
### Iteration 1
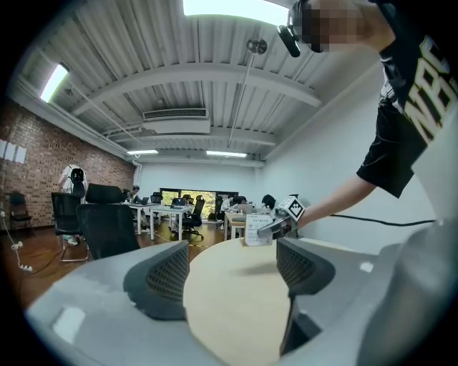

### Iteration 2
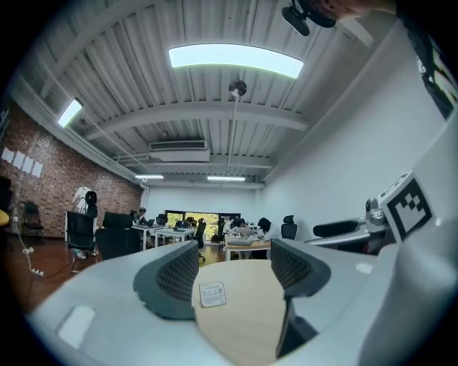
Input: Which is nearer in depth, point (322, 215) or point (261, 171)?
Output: Point (322, 215).
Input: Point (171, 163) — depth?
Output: Roughly 294 cm.
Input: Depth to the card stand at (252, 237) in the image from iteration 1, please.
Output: Roughly 34 cm.
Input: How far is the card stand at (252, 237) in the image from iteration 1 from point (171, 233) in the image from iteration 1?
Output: Roughly 298 cm.
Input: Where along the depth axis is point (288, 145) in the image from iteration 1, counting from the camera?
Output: Roughly 247 cm.
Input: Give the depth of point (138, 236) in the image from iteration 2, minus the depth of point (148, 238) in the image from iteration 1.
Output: -111 cm.
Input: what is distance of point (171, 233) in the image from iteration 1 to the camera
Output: Roughly 254 cm.
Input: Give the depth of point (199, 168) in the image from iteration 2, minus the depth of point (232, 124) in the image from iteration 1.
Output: 140 cm.
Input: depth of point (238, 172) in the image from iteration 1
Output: Roughly 450 cm.
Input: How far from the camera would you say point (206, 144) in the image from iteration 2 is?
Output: Roughly 225 cm.
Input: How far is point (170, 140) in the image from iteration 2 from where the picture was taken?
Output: Roughly 237 cm.
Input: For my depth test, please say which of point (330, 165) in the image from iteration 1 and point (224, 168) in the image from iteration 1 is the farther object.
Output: Point (224, 168) in the image from iteration 1.
